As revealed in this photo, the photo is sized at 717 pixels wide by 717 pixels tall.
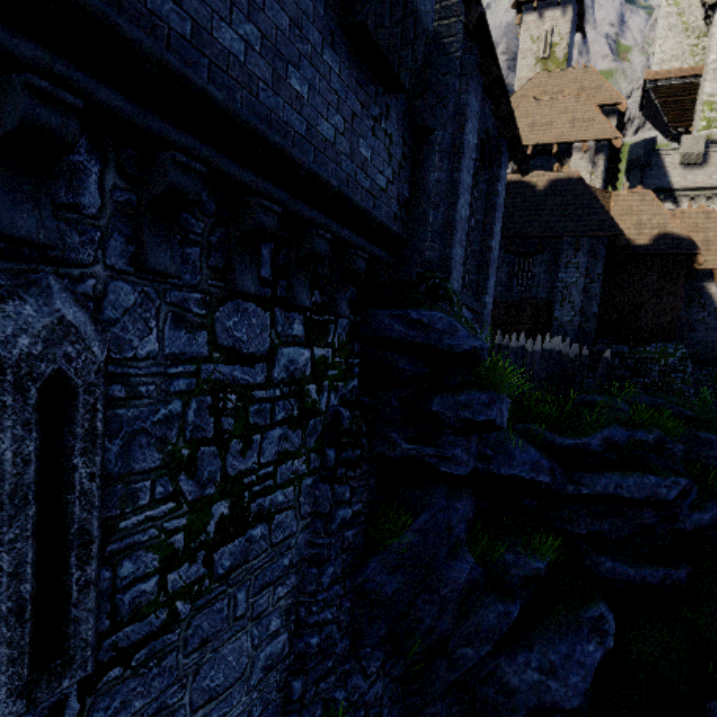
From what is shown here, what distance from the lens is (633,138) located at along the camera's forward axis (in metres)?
74.4

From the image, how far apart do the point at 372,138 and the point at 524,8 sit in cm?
3421

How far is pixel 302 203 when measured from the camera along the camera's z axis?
17.1 feet

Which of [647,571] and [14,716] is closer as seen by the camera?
[14,716]

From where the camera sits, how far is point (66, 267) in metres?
3.33

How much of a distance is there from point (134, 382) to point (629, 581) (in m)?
12.8

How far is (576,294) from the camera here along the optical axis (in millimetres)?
19673

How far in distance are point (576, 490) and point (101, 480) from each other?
10.7 meters

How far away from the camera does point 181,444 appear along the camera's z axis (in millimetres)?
4325

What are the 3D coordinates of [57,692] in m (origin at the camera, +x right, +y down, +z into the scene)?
(-2.03, 2.26, 3.23)

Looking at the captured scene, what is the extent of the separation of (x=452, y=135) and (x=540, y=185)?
1315 cm

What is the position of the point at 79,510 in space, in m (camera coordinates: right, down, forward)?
(-1.87, 1.03, 3.32)

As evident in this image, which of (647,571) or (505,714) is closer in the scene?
(505,714)

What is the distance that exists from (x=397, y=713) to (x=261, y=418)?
22.7 ft

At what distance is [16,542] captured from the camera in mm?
2960

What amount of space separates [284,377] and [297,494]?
1.55 meters

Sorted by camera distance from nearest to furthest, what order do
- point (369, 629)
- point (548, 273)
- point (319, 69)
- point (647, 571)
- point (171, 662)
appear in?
point (171, 662)
point (319, 69)
point (369, 629)
point (647, 571)
point (548, 273)

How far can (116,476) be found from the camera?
3.75 meters

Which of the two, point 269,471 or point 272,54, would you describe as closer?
point 272,54

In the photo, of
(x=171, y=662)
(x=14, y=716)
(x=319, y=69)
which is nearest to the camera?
(x=14, y=716)

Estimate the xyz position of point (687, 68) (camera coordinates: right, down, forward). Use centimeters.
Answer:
(2721, -2365, 4317)

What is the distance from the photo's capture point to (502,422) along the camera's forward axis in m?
9.40

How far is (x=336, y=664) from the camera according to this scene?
7.03 meters
